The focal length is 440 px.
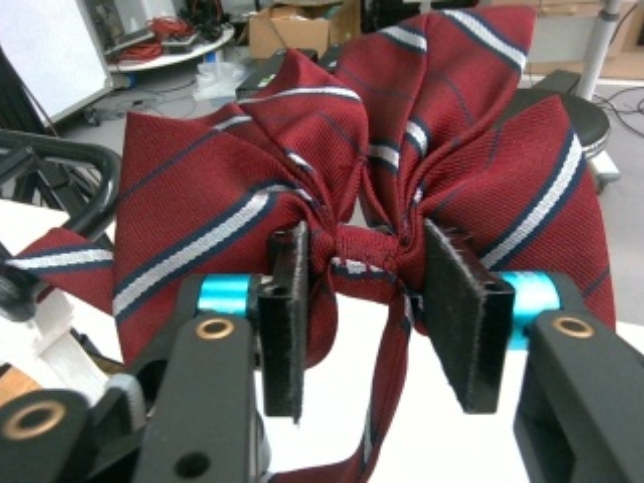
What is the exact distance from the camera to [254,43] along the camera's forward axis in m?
2.384

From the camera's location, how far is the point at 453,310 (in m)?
0.080

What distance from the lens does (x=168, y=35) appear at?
2.443m

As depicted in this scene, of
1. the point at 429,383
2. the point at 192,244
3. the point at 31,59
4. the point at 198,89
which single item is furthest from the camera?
the point at 198,89

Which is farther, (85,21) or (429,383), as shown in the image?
(85,21)

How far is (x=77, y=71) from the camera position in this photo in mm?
1991

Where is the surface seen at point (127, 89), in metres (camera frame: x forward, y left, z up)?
(2.412, 1.078, 0.845)

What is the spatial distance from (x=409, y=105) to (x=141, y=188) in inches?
2.56

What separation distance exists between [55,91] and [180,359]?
229.9 cm

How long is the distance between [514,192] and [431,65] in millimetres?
38

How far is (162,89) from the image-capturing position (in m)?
2.377

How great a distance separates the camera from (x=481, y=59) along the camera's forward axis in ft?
0.347

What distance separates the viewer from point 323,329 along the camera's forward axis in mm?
102

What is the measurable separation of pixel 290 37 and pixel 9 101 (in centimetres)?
150.0

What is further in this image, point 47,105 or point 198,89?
point 198,89

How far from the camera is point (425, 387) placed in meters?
0.265

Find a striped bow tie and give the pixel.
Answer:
[347, 172]

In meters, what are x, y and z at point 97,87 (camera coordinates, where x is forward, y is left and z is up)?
(2.113, 1.093, 0.751)
